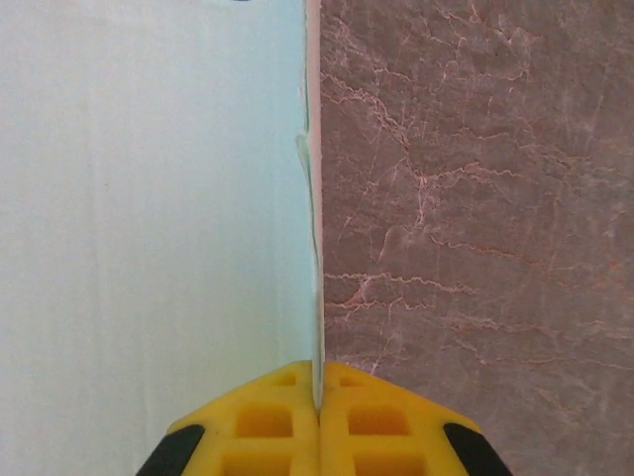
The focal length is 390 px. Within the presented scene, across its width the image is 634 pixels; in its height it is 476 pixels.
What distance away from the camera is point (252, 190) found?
0.12m

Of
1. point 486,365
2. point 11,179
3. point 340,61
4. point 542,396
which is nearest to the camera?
point 11,179

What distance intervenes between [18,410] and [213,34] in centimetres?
10.7

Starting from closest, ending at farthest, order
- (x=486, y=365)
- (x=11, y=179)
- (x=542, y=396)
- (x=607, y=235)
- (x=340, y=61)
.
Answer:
(x=11, y=179), (x=340, y=61), (x=486, y=365), (x=542, y=396), (x=607, y=235)

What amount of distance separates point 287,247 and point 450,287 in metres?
0.08

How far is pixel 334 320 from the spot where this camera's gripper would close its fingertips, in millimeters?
39

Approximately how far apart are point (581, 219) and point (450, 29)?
124 millimetres

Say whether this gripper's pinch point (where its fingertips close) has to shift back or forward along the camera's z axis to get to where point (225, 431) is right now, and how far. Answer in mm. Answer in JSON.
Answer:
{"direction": "back", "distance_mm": 31}

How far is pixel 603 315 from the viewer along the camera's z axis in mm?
220

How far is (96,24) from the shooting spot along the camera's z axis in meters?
0.09

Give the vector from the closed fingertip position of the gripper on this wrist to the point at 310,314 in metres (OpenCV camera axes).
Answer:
(-0.004, -0.011, 0.024)

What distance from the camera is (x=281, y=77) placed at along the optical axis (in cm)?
11.7

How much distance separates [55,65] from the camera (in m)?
0.09

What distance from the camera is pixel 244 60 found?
0.365ft

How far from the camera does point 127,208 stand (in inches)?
3.90

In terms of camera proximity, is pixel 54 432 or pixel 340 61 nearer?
pixel 54 432

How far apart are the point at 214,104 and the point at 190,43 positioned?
0.02 meters

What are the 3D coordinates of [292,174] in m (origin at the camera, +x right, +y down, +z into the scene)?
(-0.009, -0.018, 0.117)

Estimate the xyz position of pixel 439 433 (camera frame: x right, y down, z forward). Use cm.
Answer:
(1.9, 3.1, 6.1)

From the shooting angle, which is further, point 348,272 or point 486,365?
point 486,365

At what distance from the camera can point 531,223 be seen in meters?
0.18

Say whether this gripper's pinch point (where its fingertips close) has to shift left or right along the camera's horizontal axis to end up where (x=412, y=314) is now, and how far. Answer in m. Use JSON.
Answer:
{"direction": "right", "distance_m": 0.035}

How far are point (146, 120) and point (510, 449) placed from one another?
0.21 meters

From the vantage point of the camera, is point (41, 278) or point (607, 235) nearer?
point (41, 278)

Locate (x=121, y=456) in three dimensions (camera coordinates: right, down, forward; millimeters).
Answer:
(-53, 59, 102)

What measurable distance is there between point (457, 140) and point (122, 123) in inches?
4.72

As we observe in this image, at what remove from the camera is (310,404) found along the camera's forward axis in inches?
2.78
